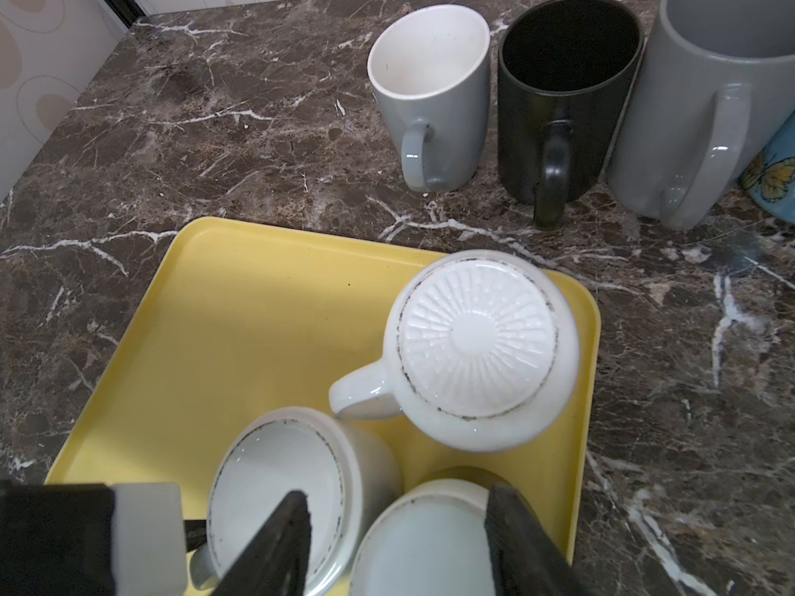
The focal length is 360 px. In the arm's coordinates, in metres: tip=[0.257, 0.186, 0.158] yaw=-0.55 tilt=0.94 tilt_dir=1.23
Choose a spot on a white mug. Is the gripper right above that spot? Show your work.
White mug: at (476, 368)
Where the gripper would land: (426, 500)
Gap right in the image ≈ 0.021 m
Gap up in the image ≈ 0.049 m
Image right, in the arm's axes = (cos(yaw), sin(yaw)) = (cos(-0.55), sin(-0.55)) = (0.853, -0.523)
Image up, in the arm's axes = (-sin(yaw), cos(yaw)) = (0.523, 0.853)
Move = gap right × image right + gap up × image up = 0.021 × (0.853, -0.523) + 0.049 × (0.523, 0.853) = (0.044, 0.031) m
New position = tip + move = (0.257, 0.186) + (0.044, 0.031) = (0.301, 0.217) m
Distance to move = √(0.044² + 0.031²) = 0.054 m
Lined up (within 0.02 m)? 0.054 ≥ 0.02, so no
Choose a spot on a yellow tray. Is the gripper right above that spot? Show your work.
Yellow tray: at (262, 313)
Where the gripper would land: (426, 500)
Gap right in the image ≈ -0.158 m
Gap up in the image ≈ 0.132 m
Image right, in the arm's axes = (cos(yaw), sin(yaw)) = (cos(-0.55), sin(-0.55)) = (0.853, -0.523)
Image up, in the arm's axes = (-sin(yaw), cos(yaw)) = (0.523, 0.853)
Move = gap right × image right + gap up × image up = -0.158 × (0.853, -0.523) + 0.132 × (0.523, 0.853) = (-0.066, 0.195) m
New position = tip + move = (0.257, 0.186) + (-0.066, 0.195) = (0.191, 0.381) m
Distance to move = √((-0.066)² + 0.195²) = 0.206 m
Lined up (within 0.02 m)? 0.206 ≥ 0.02, so no
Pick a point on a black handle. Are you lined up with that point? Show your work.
Black handle: at (554, 186)
Where the gripper would land: (426, 500)
Gap right in the image ≈ 0.076 m
Gap up in the image ≈ 0.153 m
Image right, in the arm's axes = (cos(yaw), sin(yaw)) = (cos(-0.55), sin(-0.55)) = (0.853, -0.523)
Image up, in the arm's axes = (-sin(yaw), cos(yaw)) = (0.523, 0.853)
Move = gap right × image right + gap up × image up = 0.076 × (0.853, -0.523) + 0.153 × (0.523, 0.853) = (0.145, 0.091) m
New position = tip + move = (0.257, 0.186) + (0.145, 0.091) = (0.402, 0.277) m
Distance to move = √(0.145² + 0.091²) = 0.171 m
Lined up (within 0.02 m)? 0.171 ≥ 0.02, so no
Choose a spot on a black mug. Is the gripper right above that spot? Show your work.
Black mug: at (572, 44)
Where the gripper would land: (426, 500)
Gap right in the image ≈ 0.104 m
Gap up in the image ≈ 0.256 m
Image right, in the arm's axes = (cos(yaw), sin(yaw)) = (cos(-0.55), sin(-0.55)) = (0.853, -0.523)
Image up, in the arm's axes = (-sin(yaw), cos(yaw)) = (0.523, 0.853)
Move = gap right × image right + gap up × image up = 0.104 × (0.853, -0.523) + 0.256 × (0.523, 0.853) = (0.223, 0.164) m
New position = tip + move = (0.257, 0.186) + (0.223, 0.164) = (0.480, 0.350) m
Distance to move = √(0.223² + 0.164²) = 0.277 m
Lined up (within 0.02 m)? 0.277 ≥ 0.02, so no
